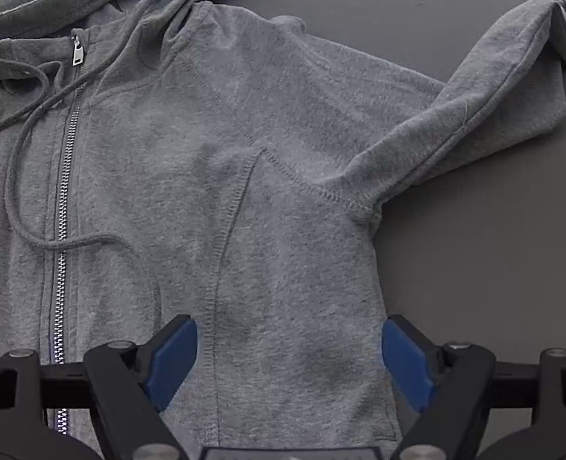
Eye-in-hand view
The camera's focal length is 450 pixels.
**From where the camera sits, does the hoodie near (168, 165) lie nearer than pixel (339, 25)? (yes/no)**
Yes.

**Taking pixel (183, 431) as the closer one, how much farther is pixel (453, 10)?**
0.132 meters.

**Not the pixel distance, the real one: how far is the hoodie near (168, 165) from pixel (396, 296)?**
0.143 meters.

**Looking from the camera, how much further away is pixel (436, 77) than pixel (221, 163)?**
0.038 meters.

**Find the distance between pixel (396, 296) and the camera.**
0.219 meters.

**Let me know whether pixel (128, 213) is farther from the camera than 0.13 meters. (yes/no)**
Yes.

